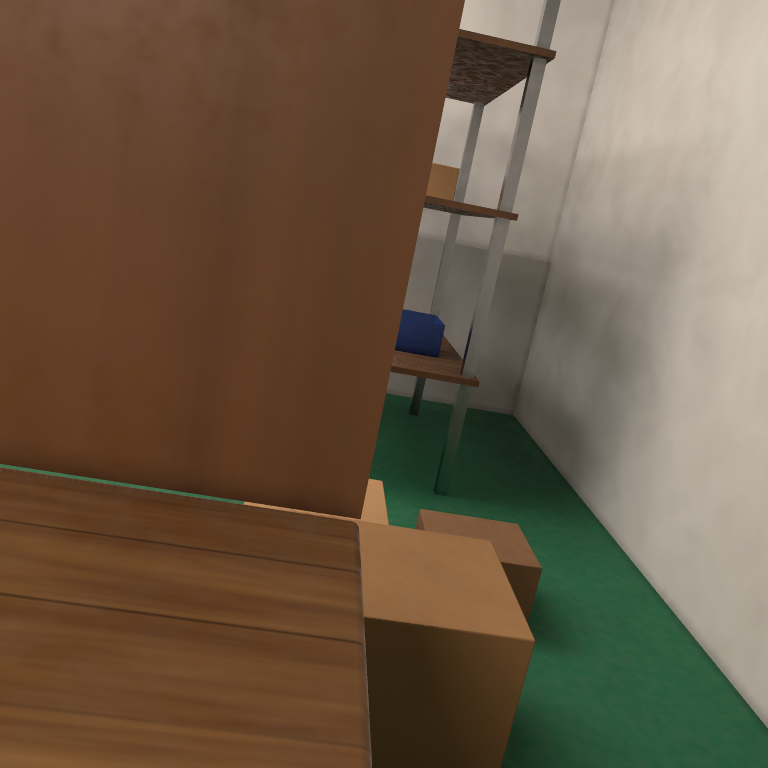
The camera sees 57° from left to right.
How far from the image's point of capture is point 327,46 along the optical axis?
0.828 m

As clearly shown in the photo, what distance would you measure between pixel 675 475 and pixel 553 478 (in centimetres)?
121.9

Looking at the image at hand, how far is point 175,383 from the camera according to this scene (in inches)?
36.09

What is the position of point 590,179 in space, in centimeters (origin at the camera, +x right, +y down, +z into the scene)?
(137.8, -136.4, 471.0)

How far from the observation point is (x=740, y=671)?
7.873ft

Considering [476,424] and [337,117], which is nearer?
[337,117]

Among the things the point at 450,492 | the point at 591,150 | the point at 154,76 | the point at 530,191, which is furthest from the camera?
the point at 530,191

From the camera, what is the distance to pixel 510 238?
5.212m

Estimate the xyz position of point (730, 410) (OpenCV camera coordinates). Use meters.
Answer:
(1.332, 0.102, 2.713)

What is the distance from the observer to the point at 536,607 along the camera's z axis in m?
2.682

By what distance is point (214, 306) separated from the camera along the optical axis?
0.895 metres

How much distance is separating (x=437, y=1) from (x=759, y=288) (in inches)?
90.07

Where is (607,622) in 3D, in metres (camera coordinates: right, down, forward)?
(0.847, 0.904, 2.676)

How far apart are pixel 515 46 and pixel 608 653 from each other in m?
2.476

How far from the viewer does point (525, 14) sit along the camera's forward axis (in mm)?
4841

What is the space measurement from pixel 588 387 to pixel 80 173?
364.7cm

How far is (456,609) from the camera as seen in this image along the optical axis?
168.7 cm

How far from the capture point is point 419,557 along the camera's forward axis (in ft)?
6.263

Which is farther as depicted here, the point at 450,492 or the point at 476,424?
the point at 476,424

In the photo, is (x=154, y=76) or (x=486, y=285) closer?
(x=154, y=76)

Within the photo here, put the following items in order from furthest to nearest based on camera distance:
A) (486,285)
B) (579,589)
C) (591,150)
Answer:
(591,150), (486,285), (579,589)

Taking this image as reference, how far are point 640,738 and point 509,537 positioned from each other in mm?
793

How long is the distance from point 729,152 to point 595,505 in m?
1.831
